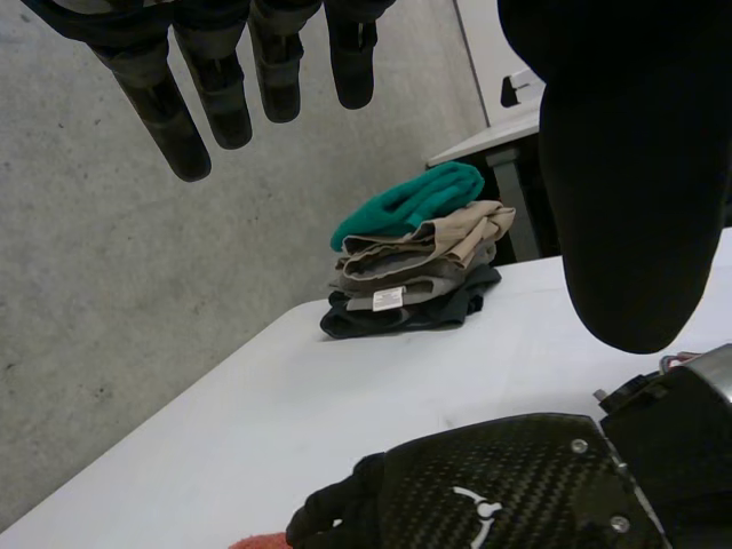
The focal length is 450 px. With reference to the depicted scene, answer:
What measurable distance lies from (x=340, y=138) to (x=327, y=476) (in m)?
1.045

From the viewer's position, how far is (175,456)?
0.535m

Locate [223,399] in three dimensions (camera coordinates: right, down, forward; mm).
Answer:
(-207, 176, 647)

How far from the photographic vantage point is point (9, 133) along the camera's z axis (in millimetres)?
593

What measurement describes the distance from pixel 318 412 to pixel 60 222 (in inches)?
17.99

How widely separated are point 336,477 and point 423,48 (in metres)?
1.979

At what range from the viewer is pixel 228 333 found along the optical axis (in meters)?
0.843

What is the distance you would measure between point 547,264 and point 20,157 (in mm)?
766

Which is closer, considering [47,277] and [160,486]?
[160,486]

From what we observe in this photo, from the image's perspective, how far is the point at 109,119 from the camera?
0.712 meters

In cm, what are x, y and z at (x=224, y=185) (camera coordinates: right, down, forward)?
(-28.4, -18.5, 89.4)

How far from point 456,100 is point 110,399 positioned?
208.8 cm

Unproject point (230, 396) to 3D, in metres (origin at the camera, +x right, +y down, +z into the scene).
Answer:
(-0.199, 0.172, 0.652)

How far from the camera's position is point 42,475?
0.564m

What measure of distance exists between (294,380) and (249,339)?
29.8 centimetres

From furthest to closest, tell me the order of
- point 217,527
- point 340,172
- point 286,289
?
point 340,172
point 286,289
point 217,527

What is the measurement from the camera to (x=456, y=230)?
0.587m

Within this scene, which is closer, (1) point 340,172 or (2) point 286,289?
(2) point 286,289

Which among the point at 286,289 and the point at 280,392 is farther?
the point at 286,289

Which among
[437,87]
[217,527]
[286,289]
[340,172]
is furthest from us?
[437,87]

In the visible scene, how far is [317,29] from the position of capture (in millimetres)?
1267

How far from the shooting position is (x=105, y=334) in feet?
2.151

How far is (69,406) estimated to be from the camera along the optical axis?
0.601 metres
